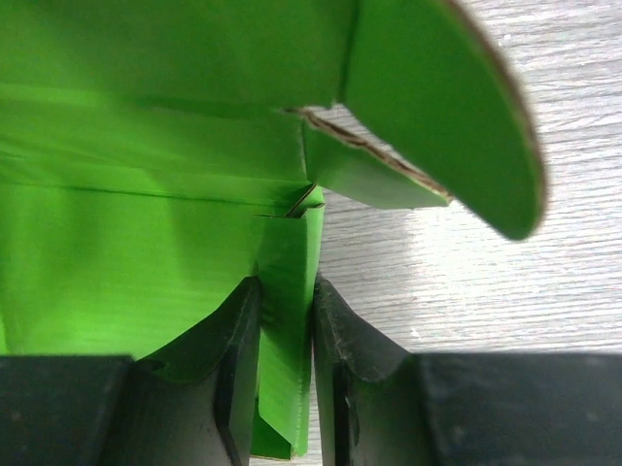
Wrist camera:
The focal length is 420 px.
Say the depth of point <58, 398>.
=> 3.1 centimetres
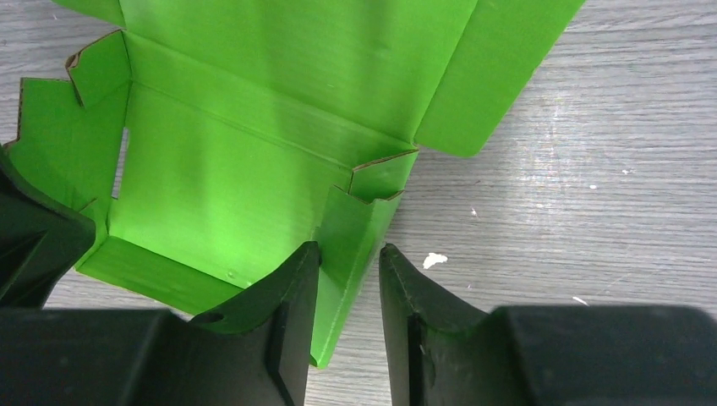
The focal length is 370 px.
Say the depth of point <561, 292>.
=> 15.4 centimetres
